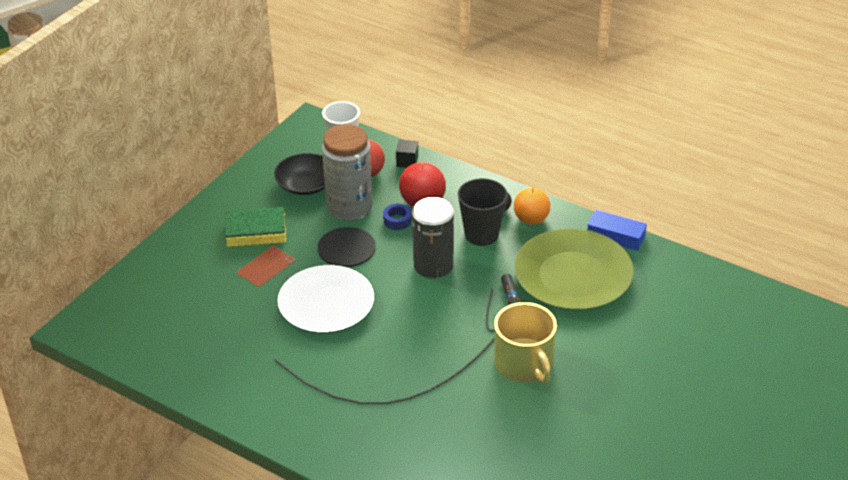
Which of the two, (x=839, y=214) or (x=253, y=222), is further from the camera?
(x=839, y=214)

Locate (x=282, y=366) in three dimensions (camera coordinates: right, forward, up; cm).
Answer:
(-21.5, 215.5, -19.2)

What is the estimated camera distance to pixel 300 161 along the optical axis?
8.235 ft

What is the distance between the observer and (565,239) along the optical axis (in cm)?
235.2

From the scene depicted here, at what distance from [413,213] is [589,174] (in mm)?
1359

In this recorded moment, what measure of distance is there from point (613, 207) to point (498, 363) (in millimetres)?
1364

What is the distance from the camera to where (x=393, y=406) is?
209.5 cm

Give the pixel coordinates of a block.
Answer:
(406, 153)

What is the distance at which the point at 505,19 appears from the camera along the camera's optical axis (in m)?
4.060

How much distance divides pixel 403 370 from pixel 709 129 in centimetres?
176.0

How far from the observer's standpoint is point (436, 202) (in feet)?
7.403

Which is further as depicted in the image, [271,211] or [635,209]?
[635,209]

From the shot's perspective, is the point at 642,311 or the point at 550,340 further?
the point at 642,311

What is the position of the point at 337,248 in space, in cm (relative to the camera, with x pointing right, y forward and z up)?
(-14.3, 235.4, -1.4)

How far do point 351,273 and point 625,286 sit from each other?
1.441ft

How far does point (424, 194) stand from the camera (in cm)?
238.6

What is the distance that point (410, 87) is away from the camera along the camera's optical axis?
12.511 ft

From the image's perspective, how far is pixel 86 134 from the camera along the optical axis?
2283mm

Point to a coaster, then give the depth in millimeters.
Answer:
(346, 247), 2356 millimeters
